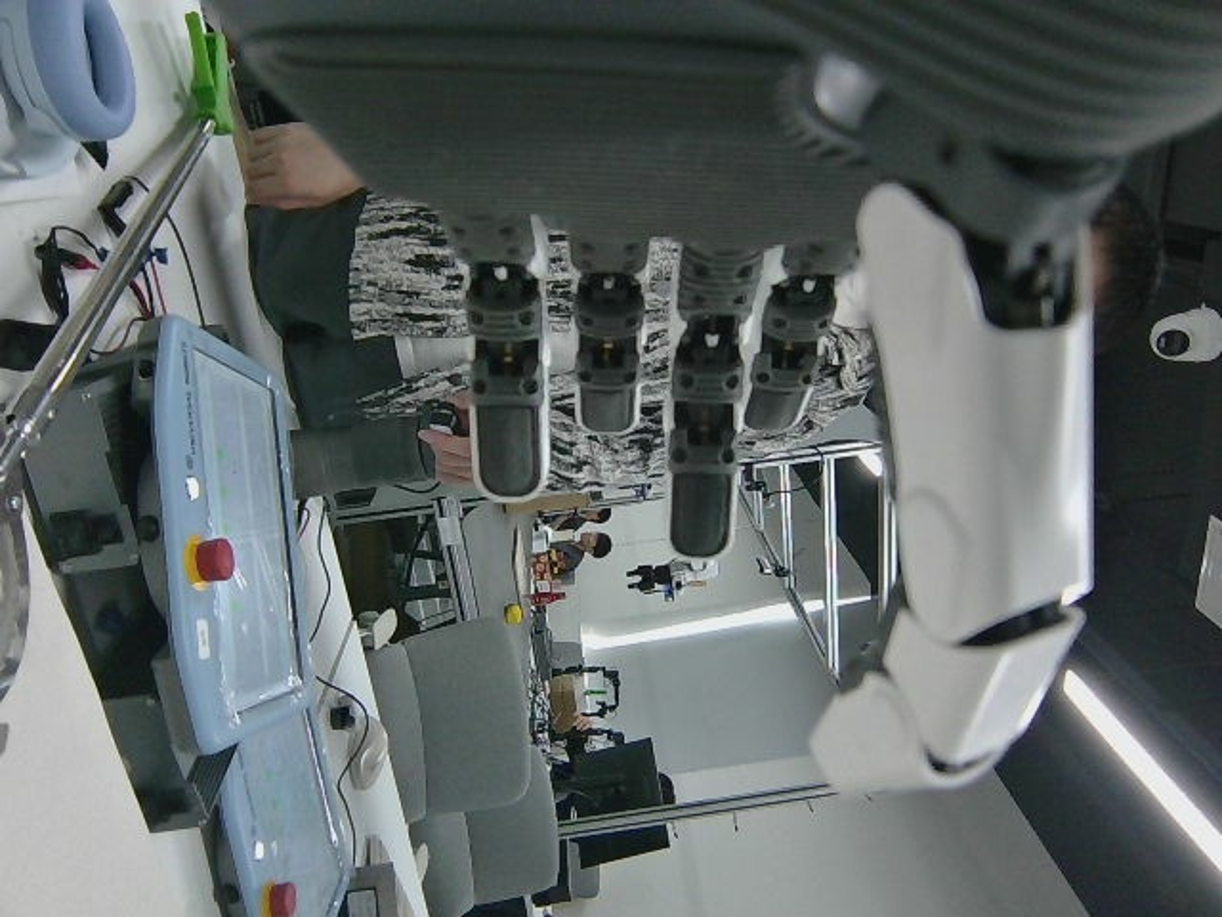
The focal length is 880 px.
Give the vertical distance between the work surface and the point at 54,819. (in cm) 0.0 cm
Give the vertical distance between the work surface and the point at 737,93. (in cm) 31.6 cm
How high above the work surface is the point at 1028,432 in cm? 33.8 cm
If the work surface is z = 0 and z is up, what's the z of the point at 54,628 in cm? 0.0 cm
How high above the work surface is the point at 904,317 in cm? 32.8 cm
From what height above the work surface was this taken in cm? 30.2 cm
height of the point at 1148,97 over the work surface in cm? 34.1 cm
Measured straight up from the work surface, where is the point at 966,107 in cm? 33.0 cm
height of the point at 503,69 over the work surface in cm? 29.6 cm
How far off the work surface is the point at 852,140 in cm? 32.6 cm
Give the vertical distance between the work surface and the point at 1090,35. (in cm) 33.6 cm
